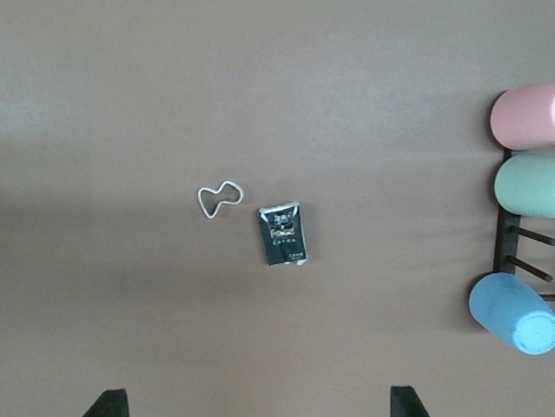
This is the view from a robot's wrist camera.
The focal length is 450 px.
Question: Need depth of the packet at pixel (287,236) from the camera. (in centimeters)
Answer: 56.1 centimetres.

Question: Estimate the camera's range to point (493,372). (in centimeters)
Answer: 60.3 centimetres.

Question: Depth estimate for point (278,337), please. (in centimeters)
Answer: 60.9 centimetres.

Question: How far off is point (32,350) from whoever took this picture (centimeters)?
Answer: 62.6 centimetres.

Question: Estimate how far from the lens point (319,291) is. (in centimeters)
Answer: 59.7 centimetres.

